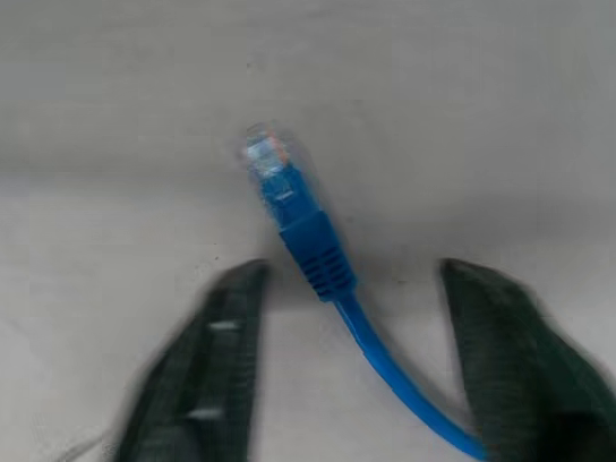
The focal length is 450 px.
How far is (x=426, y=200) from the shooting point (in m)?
0.103

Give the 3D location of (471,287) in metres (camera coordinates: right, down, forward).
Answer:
(0.032, 0.011, 0.087)

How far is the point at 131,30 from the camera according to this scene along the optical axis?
0.299ft

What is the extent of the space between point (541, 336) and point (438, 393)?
0.048 meters

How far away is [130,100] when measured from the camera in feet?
0.310

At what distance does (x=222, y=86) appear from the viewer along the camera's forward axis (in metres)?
0.096

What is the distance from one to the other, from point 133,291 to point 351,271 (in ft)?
0.166

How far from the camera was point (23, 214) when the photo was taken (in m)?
0.099

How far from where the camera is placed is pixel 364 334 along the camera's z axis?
0.104 meters

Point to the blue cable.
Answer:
(309, 251)

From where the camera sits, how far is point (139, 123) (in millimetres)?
96

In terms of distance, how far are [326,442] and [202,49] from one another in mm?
95

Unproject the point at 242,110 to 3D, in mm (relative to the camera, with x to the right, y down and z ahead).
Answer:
(-14, -26, 97)

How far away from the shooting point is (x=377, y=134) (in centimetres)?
9.9

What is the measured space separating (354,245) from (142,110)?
2.18 inches
